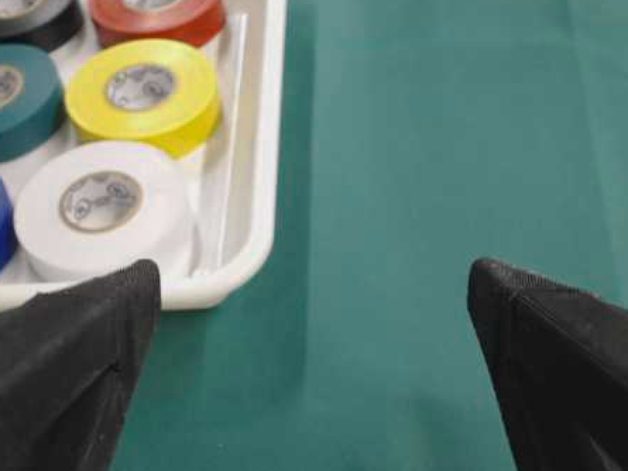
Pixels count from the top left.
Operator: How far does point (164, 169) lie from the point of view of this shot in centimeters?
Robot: Roughly 39.5 cm.
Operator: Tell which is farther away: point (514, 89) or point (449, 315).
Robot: Point (514, 89), by depth.
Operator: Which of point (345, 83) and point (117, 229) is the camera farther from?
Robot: Point (345, 83) is further away.
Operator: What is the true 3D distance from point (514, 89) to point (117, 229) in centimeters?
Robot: Looks like 20.6 cm.
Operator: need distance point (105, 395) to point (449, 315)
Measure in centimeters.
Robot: Close to 23.4 cm.
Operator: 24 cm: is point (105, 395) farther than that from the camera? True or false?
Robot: false
